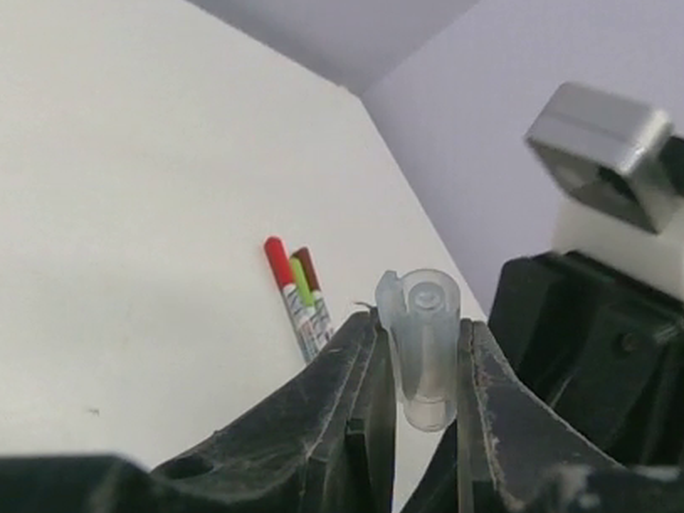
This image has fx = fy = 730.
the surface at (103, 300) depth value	38.5 cm.
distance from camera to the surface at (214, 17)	72.3 cm.
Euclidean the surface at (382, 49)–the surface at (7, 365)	72.5 cm.
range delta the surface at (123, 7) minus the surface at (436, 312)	46.6 cm.
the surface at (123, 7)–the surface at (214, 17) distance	14.8 cm.
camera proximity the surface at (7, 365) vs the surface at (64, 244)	The surface at (7, 365).
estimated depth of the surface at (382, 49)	94.6 cm.
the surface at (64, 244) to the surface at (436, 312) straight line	30.7 cm.
